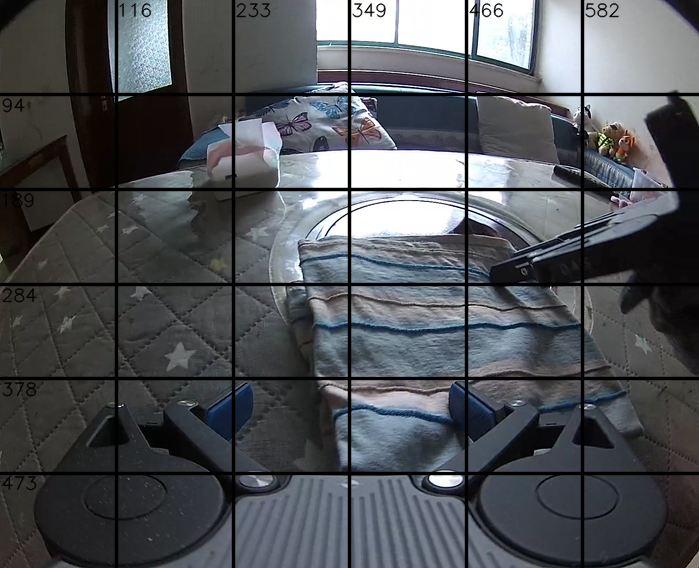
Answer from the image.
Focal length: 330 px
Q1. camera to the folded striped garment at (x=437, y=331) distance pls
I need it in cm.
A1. Around 19.0 centimeters

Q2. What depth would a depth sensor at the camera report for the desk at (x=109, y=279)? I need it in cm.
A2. Around 26.2 centimeters

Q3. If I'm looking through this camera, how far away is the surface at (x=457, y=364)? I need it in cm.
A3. Around 17.1 centimeters

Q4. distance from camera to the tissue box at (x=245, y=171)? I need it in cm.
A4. Around 36.8 centimeters

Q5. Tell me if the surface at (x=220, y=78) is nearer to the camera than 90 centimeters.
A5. No

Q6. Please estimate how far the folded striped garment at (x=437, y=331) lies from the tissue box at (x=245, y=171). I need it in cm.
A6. Around 31.7 centimeters

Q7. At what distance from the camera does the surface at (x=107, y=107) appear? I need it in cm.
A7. Around 142.5 centimeters

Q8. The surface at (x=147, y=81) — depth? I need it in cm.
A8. Around 147.1 centimeters

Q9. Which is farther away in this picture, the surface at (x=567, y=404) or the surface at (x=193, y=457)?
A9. The surface at (x=567, y=404)

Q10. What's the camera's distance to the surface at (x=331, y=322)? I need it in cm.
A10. Around 18.2 centimeters

